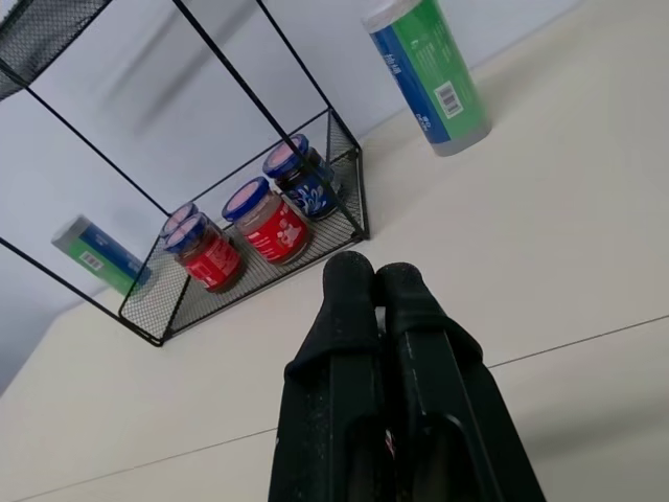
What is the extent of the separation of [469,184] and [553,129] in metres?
0.081

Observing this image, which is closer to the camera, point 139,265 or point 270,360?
point 270,360

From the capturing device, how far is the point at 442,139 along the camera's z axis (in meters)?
0.385

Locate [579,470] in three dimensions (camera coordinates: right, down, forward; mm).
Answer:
(108, 94, 177)

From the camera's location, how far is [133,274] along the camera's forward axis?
2.018 ft

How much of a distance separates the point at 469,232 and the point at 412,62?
0.151 meters

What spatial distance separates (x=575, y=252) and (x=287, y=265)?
26.7cm

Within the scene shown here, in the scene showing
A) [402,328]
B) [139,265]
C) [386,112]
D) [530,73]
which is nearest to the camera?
[402,328]

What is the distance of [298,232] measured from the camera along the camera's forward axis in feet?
1.384

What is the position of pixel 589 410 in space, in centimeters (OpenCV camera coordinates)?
(12.0, 7.3, 19.0)

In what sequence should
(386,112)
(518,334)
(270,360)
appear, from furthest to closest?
(386,112) → (270,360) → (518,334)

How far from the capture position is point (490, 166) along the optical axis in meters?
0.355

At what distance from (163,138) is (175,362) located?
0.320 m

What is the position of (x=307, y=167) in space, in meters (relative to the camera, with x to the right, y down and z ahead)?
(-0.020, -0.078, 0.379)

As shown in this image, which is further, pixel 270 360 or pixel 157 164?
pixel 157 164

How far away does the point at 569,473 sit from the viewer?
178 millimetres

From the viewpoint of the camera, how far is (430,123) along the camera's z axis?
376 mm

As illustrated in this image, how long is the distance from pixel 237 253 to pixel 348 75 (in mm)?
255

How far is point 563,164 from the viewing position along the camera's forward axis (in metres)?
0.308

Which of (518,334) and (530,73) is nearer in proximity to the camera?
(518,334)

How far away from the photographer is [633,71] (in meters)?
0.334

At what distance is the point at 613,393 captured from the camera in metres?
0.189

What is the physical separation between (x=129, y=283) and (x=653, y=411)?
61.7cm
